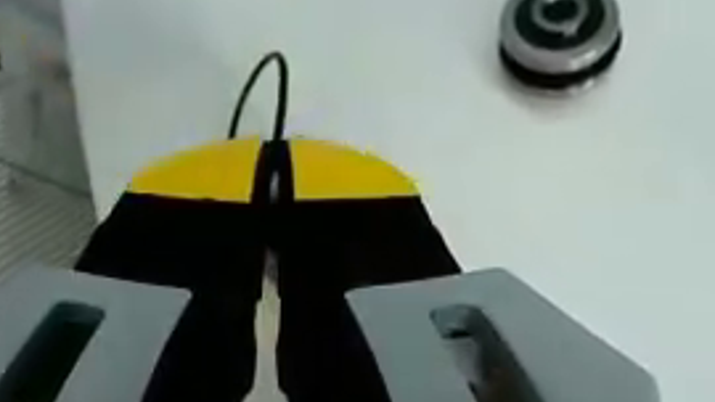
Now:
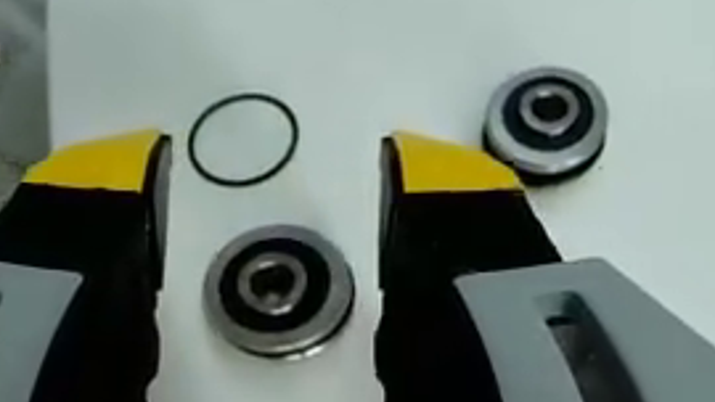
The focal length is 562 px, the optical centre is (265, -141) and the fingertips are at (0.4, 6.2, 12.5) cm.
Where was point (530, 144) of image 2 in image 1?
[547, 45]
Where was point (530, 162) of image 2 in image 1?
[549, 63]
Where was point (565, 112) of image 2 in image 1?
[576, 12]
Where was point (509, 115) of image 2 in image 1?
[522, 23]
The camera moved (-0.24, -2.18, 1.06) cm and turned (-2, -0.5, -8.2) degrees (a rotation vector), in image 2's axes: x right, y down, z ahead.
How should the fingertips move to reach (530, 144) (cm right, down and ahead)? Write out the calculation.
In image 1: (547, 45)
Lens distortion: too large to triangulate
Depth by eye ≈ 14.2 cm
Right of the camera ≈ 8.1 cm
Down from the camera ≈ 8.7 cm
From the fingertips = (right, down, depth) - fingertips = (8.1, 8.7, 14.2) - (0.4, 6.2, 12.5) = (7.7, 2.5, 1.7) cm
Would the fingertips close on that exact spot? no
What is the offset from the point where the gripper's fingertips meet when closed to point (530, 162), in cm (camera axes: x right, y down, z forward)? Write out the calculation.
In image 1: (549, 63)
Lens distortion: too large to triangulate
Depth by eye ≈ 13.7 cm
Right of the camera ≈ 7.9 cm
Down from the camera ≈ 9.1 cm
From the fingertips = (right, down, depth) - fingertips = (7.9, 9.1, 13.7) - (0.4, 6.2, 12.5) = (7.5, 2.9, 1.2) cm
Would the fingertips close on that exact spot? no
